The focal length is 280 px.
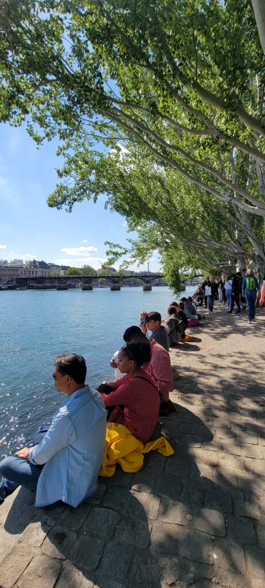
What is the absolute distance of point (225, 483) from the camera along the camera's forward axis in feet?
8.70

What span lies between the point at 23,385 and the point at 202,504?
7.47m

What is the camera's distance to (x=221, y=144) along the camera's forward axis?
8344 mm

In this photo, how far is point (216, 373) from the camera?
5.95 metres

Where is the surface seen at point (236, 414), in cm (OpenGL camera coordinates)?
(152, -175, -409)

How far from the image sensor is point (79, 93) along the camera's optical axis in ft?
21.8

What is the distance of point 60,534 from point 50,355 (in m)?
10.5

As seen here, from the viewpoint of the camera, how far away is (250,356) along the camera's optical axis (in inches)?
278

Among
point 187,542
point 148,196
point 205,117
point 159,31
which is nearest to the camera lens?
point 187,542

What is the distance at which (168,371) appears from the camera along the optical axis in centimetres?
398

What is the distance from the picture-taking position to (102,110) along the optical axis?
706 cm

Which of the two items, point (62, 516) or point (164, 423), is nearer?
point (62, 516)

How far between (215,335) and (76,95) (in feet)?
26.8

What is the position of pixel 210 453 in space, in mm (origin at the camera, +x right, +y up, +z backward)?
(872, -1780, -3131)

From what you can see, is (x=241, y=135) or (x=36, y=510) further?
(x=241, y=135)

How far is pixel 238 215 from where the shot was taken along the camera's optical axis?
1482cm

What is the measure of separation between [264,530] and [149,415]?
129 centimetres

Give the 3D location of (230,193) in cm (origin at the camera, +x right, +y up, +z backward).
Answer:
(386, 396, -1108)

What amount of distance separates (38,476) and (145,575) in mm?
1073

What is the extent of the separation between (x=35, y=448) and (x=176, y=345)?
646 centimetres

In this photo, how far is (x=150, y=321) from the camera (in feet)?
16.4

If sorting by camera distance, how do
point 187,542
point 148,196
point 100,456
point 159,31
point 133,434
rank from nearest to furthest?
point 187,542
point 100,456
point 133,434
point 159,31
point 148,196

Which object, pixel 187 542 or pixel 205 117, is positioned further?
pixel 205 117
